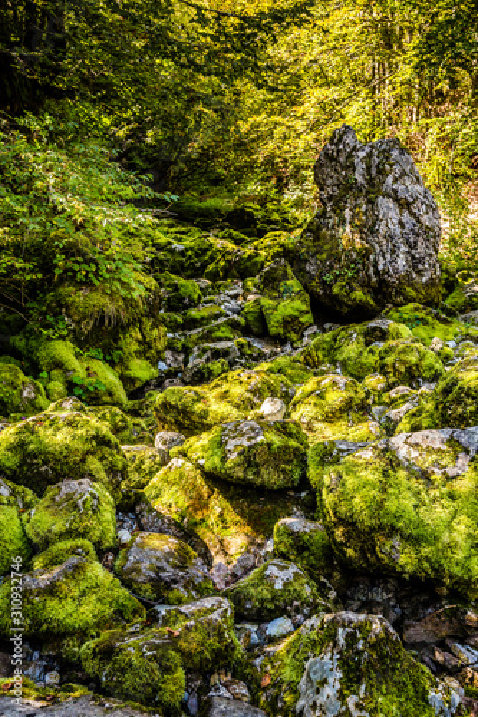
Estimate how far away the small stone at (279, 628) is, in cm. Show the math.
Opposite edges: (265, 633), (292, 623)
Actual span: about 18.5 cm
Span in pixels = sqrt((292 - 265)^2 + (633 - 623)^2) = 29 px
Focal length: about 390 px
Distance from the camera = focal length * actual span / span in pixels = 390 * 18.5 / 29 = 248.8 cm
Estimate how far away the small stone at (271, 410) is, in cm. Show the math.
Opposite edges: (259, 409), (285, 409)
Actual span: about 36.0 cm
Span in pixels = 285 - 259 = 26 px
Distance from the camera = focal length * actual span / span in pixels = 390 * 36.0 / 26 = 540.0 cm
